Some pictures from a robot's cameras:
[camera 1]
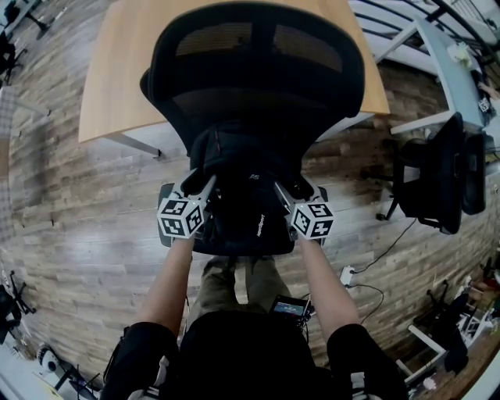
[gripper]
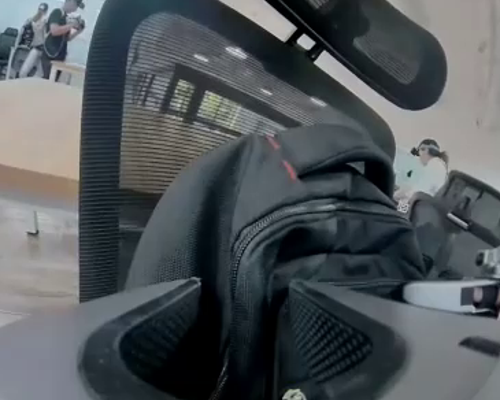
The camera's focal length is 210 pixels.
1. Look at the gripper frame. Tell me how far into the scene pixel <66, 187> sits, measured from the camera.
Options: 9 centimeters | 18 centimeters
18 centimeters
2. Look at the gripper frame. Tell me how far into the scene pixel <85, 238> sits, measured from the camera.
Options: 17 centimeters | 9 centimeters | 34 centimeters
17 centimeters
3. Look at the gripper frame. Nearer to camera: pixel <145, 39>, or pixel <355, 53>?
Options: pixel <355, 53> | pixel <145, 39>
pixel <145, 39>
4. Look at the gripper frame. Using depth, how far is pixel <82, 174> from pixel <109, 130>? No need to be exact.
5 centimeters
